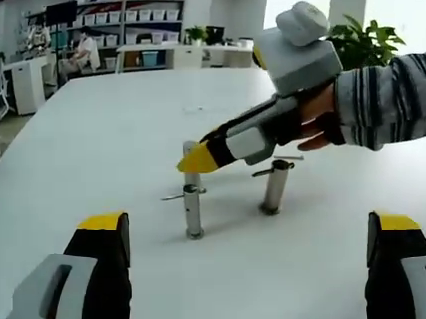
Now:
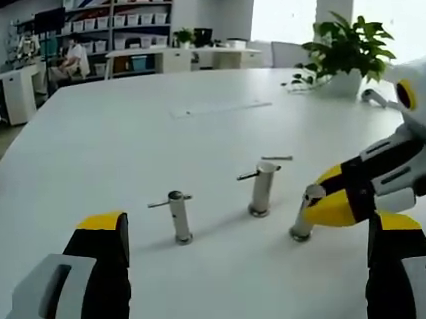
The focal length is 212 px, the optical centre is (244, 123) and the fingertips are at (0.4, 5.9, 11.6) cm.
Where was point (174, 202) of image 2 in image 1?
[188, 195]
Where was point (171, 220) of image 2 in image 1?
[184, 214]
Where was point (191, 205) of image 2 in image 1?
[204, 200]
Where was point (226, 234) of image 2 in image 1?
[238, 230]
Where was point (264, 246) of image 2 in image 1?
[274, 244]
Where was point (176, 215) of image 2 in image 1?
[189, 209]
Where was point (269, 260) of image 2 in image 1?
[277, 258]
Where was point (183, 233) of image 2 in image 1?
[195, 228]
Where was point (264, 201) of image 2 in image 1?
[277, 199]
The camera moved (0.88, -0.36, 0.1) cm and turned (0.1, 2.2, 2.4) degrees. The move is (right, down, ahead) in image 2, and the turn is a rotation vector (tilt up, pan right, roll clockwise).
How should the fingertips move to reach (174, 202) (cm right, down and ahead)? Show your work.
Match in image 1: (188, 195)
Lens distortion: too large to triangulate
Depth by eye ≈ 16.0 cm
Right of the camera ≈ -5.8 cm
Down from the camera ≈ 6.6 cm
Offset = (right, down, depth) - fingertips = (-5.8, 6.6, 16.0) - (0.4, 5.9, 11.6) = (-6.2, 0.7, 4.4) cm
Is that point where the fingertips would close? no
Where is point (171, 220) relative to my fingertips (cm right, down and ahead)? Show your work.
Match in image 1: (184, 214)
Lens distortion: too large to triangulate
Depth by eye ≈ 20.9 cm
Right of the camera ≈ -8.1 cm
Down from the camera ≈ 10.9 cm
Offset = (right, down, depth) - fingertips = (-8.1, 10.9, 20.9) - (0.4, 5.9, 11.6) = (-8.5, 5.0, 9.3) cm
Is that point where the fingertips would close? no
